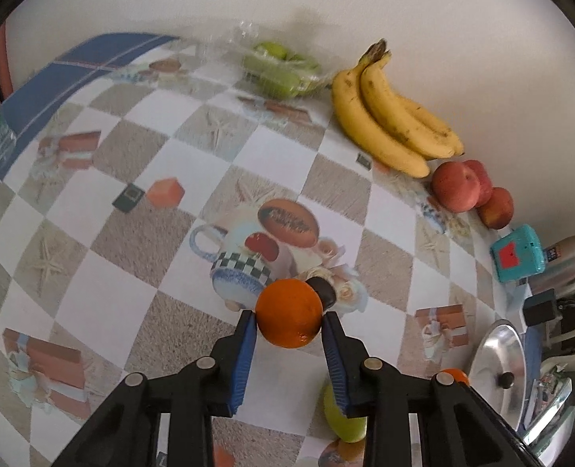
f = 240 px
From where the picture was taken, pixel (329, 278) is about 19 cm away.
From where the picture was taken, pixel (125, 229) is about 15 cm away.
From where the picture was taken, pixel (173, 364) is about 13 cm away.
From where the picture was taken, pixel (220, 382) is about 7 cm away.
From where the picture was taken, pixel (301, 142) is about 24 cm away.
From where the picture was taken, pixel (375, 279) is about 20 cm away.
